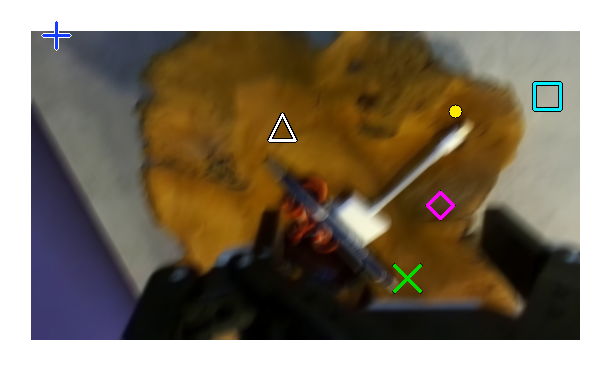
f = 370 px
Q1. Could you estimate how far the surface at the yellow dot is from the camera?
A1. 21.0 cm

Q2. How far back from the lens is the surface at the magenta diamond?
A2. 23.5 cm

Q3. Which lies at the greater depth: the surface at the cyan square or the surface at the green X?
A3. the surface at the green X

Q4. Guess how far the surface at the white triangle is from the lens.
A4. 24.4 cm

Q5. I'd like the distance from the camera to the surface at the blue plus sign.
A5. 25.5 cm

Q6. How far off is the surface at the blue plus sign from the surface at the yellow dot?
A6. 26.6 cm

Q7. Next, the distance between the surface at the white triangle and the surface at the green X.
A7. 15.1 cm

